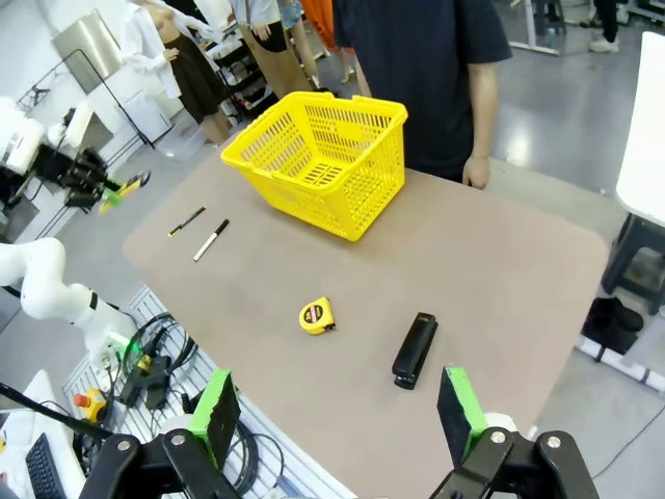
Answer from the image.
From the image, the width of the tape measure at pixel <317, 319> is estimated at 5.9 cm.
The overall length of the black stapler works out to 12.0 cm.
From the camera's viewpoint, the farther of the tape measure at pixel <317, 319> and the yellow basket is the yellow basket.
